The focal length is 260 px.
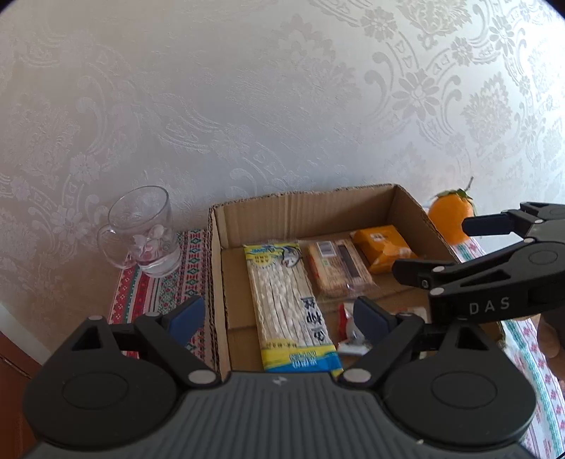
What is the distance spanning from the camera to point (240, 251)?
1.092ft

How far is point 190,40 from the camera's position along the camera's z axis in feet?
0.68

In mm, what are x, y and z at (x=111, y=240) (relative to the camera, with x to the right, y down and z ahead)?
(-265, 7, 355)

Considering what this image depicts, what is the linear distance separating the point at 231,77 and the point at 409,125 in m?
0.24

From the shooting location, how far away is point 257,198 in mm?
298

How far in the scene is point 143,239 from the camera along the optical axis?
273 mm

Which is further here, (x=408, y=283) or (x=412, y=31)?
(x=412, y=31)

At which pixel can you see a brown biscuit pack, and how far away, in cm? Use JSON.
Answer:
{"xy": [335, 268], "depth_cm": 27.7}

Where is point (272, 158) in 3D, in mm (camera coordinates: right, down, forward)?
(-9, -98, 322)

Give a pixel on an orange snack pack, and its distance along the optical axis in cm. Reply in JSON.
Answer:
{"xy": [383, 245], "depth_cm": 28.7}

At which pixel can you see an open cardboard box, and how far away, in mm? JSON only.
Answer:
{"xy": [304, 215], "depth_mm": 328}

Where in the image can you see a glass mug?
(145,230)

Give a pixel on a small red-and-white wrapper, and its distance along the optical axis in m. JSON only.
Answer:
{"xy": [348, 332], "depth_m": 0.231}

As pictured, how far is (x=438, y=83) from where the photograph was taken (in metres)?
0.27

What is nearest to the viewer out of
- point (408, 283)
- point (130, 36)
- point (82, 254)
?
point (408, 283)

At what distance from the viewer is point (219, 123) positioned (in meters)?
0.28

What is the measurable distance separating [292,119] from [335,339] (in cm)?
24.6

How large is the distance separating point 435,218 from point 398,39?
0.26 m

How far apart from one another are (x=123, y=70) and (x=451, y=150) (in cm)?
47.6

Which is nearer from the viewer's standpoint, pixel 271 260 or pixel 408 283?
pixel 408 283

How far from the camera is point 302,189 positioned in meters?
0.36

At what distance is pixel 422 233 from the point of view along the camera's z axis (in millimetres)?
292

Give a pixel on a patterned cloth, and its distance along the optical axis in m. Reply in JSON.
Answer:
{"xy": [159, 290], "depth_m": 0.300}
